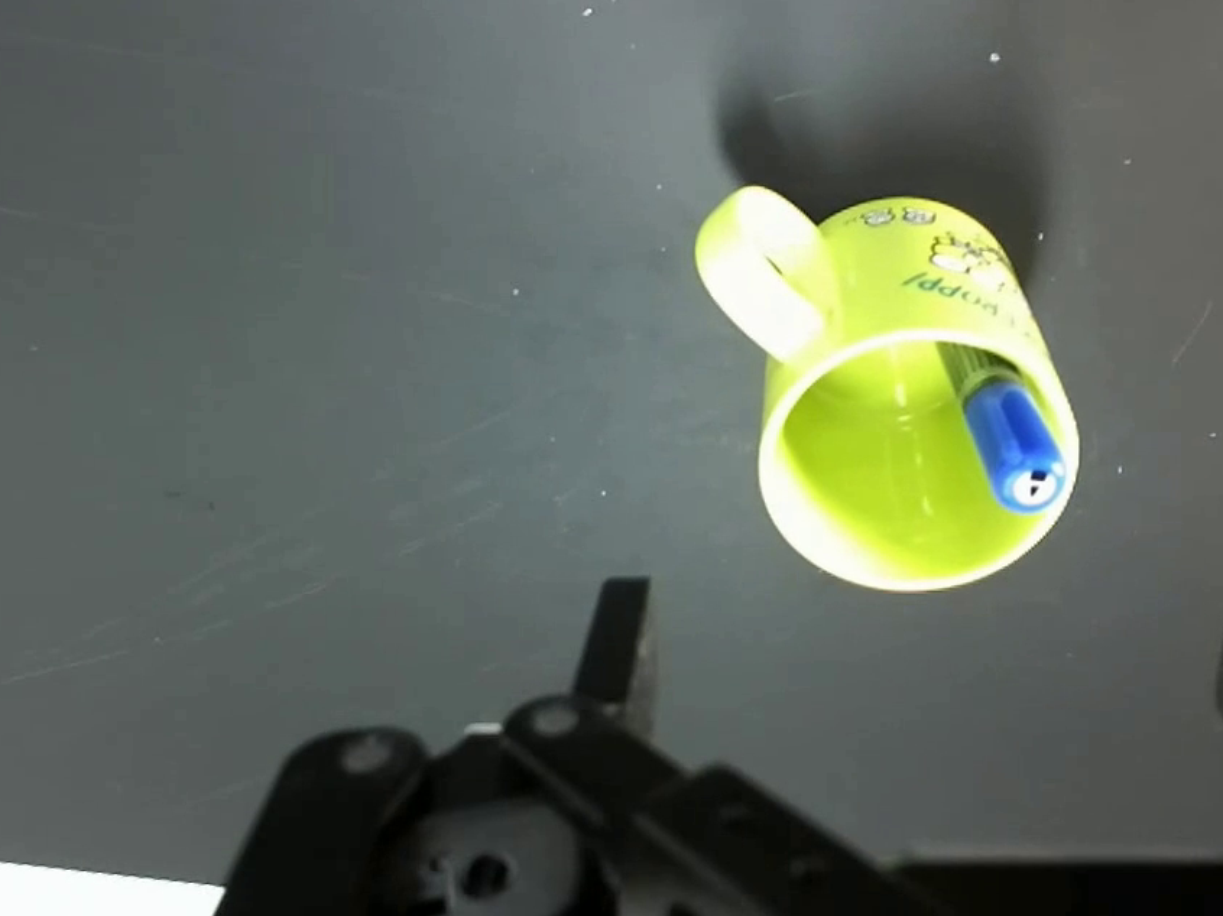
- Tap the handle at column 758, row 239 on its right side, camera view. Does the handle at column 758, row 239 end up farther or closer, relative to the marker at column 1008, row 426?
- Farther.
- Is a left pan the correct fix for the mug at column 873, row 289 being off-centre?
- No.
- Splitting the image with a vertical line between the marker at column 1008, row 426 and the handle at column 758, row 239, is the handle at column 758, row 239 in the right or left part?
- Left.
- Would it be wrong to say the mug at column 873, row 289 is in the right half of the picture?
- No.
